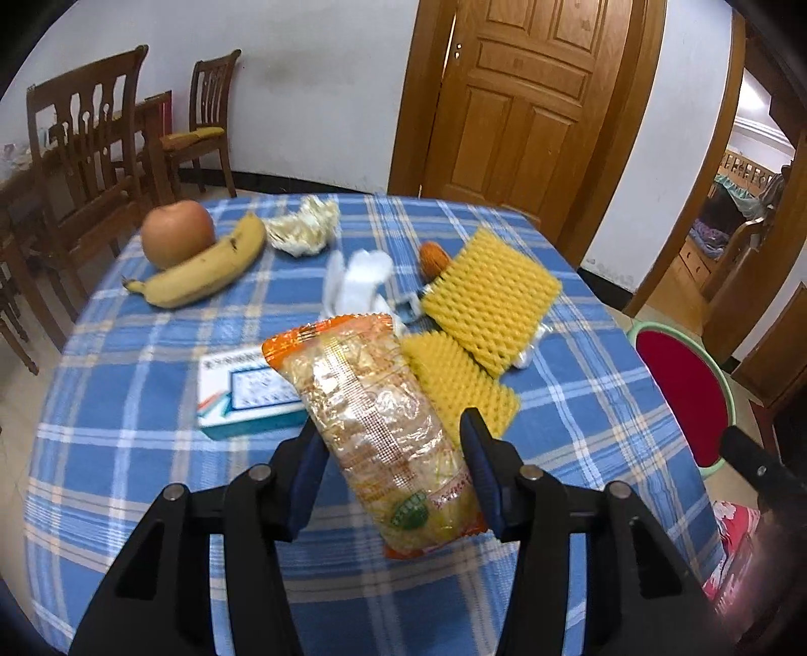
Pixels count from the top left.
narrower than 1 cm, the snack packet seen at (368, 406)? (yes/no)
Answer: no
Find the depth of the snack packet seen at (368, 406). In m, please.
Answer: Approximately 0.101 m.
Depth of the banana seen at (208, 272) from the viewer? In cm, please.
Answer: 20.4 cm or so.
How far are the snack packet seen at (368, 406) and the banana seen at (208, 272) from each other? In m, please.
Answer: It comes to 0.187 m.
